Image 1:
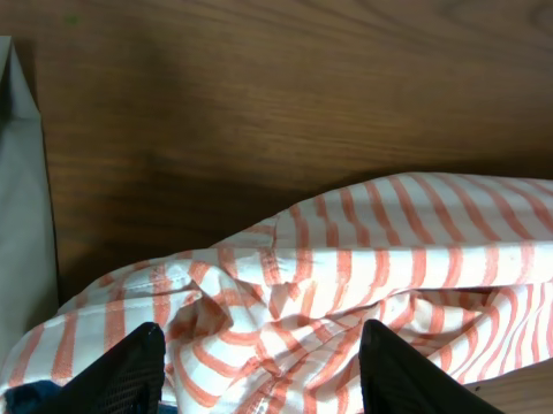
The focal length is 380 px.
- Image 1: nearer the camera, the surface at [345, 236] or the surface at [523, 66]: the surface at [345, 236]
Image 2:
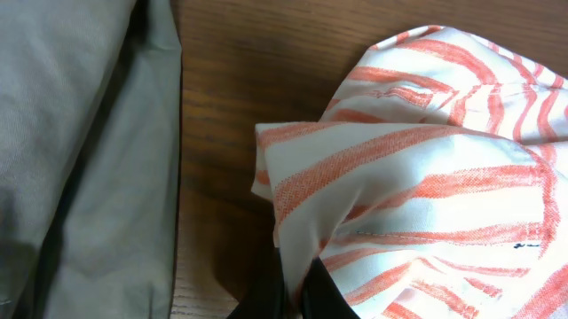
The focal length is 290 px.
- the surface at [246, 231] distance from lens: 16.1 cm
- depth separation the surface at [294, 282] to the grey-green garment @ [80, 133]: 5.4 cm
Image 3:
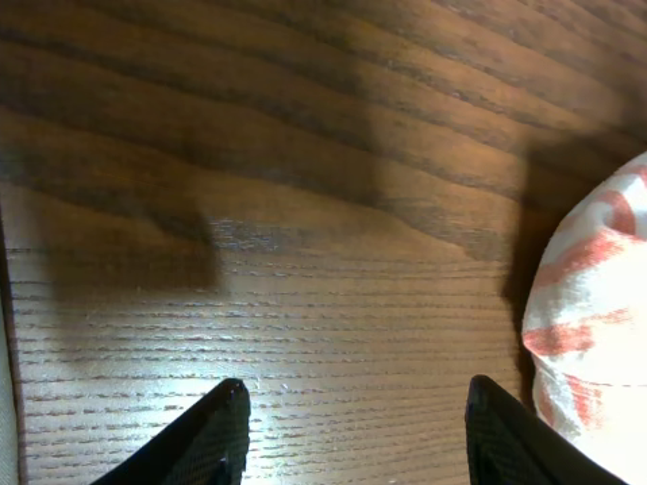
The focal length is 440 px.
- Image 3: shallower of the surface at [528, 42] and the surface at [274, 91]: the surface at [274, 91]
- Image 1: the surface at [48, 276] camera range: 23.1 cm
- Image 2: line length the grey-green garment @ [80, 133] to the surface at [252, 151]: 8.4 cm
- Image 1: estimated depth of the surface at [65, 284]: 23.8 cm
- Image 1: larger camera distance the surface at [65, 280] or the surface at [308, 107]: the surface at [308, 107]
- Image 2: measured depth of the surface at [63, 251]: 13.8 cm
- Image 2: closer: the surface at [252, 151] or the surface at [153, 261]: the surface at [153, 261]
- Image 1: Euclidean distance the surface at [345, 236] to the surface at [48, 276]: 19.5 cm
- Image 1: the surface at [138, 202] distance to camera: 26.4 cm
